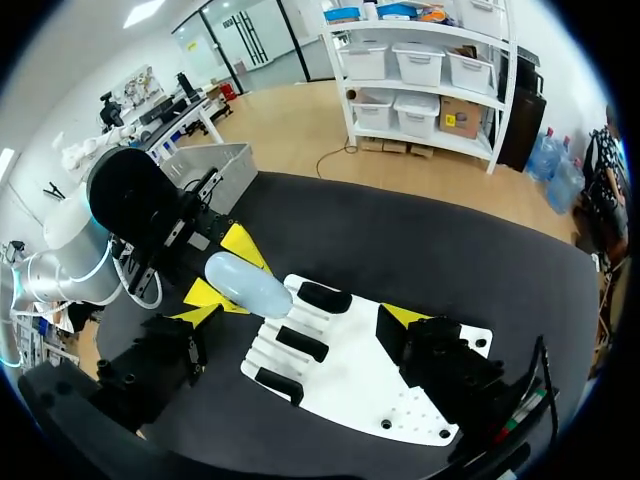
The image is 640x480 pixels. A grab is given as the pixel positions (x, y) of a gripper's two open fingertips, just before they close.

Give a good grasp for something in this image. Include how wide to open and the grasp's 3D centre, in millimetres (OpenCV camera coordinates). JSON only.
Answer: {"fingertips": [[317, 318], [334, 283]], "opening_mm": 49, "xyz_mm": [23, 83, 249]}

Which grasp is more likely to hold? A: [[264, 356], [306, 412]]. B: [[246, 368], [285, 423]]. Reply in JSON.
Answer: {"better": "A", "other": "slips"}

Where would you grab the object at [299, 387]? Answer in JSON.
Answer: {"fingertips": [[277, 398], [292, 370]]}

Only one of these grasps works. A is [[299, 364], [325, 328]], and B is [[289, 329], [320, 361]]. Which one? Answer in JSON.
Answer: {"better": "A", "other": "too_narrow"}

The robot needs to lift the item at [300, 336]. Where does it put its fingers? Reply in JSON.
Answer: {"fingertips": [[298, 359], [313, 328]]}

